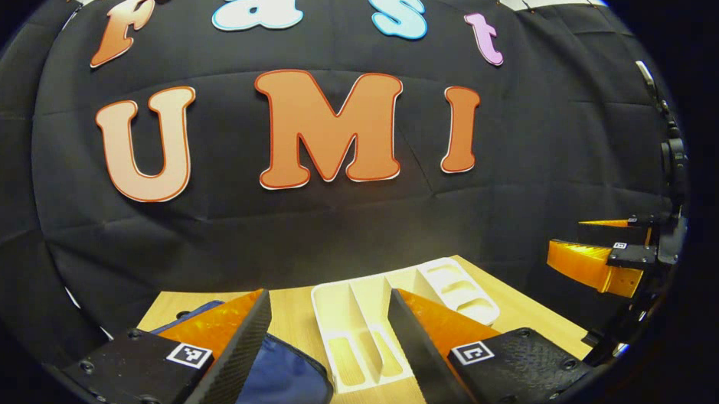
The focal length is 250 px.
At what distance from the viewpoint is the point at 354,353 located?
1.466ft

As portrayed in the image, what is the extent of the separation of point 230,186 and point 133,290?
0.542m

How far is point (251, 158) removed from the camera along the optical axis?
50.4 cm

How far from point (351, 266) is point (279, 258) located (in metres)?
0.214

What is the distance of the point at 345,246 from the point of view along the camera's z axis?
677 mm

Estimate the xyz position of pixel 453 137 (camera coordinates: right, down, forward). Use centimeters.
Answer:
(26.8, -19.9, 62.8)

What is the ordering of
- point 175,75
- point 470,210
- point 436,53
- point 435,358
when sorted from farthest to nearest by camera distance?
point 470,210
point 436,53
point 175,75
point 435,358

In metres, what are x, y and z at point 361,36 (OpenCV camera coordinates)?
(0.025, -0.463, 0.478)

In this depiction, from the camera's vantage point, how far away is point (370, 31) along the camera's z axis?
482 mm

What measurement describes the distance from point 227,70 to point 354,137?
1.147 ft

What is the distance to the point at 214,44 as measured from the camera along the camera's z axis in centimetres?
37.5

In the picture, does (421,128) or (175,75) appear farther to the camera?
(421,128)

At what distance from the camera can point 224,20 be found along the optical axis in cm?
35.3

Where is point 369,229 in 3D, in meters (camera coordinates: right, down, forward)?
(0.029, 0.086, 0.678)

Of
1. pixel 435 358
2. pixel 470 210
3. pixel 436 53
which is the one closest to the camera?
pixel 435 358

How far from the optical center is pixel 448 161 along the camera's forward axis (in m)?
0.653

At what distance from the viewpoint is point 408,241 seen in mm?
737

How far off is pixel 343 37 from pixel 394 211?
53.6cm

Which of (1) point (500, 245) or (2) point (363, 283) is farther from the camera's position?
(1) point (500, 245)

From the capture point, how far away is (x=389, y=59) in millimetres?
521

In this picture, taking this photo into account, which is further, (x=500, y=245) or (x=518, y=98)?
(x=500, y=245)

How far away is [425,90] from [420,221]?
1.384 ft

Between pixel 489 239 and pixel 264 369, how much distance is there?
861 mm
